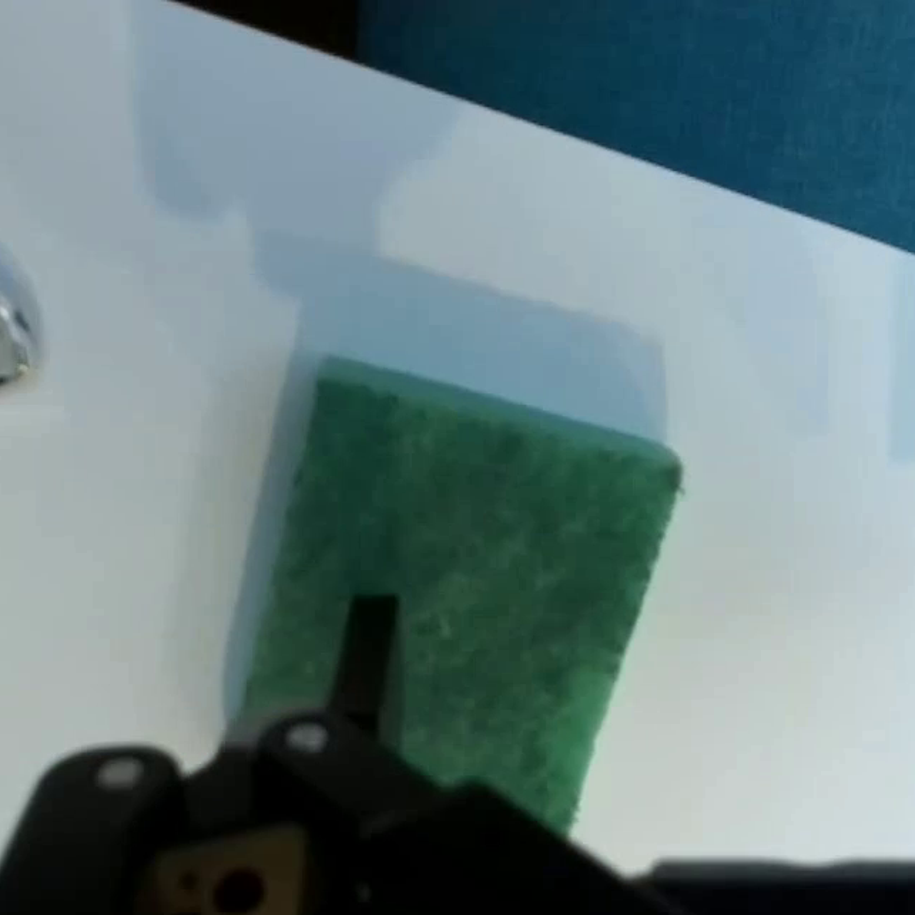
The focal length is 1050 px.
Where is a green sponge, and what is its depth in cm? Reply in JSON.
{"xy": [478, 508], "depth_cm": 16.6}
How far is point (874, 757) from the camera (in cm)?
21.0
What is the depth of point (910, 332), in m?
0.19
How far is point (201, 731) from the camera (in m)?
0.20
